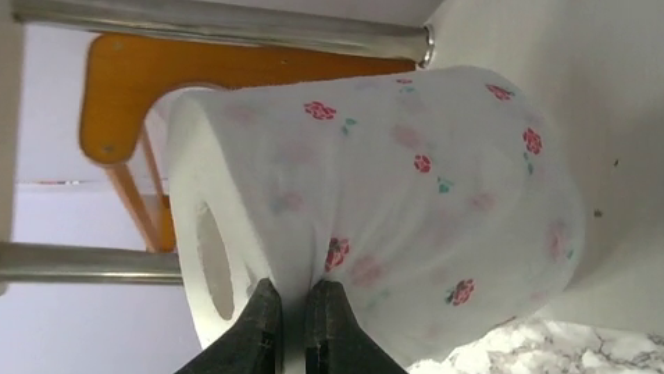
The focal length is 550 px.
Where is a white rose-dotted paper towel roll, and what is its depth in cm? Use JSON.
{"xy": [421, 191], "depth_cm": 15.6}
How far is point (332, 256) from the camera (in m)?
0.142
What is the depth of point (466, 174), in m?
0.164
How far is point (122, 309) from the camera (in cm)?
85.6
